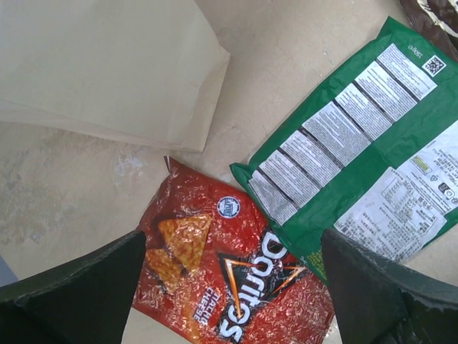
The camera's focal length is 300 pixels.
The left/right displacement of the cream paper bag @ (125, 70) relative to the tool tip is 0.07 m to the left.
The left/right displacement of the green packet @ (380, 158) relative to the tool tip is 0.14 m to the right.
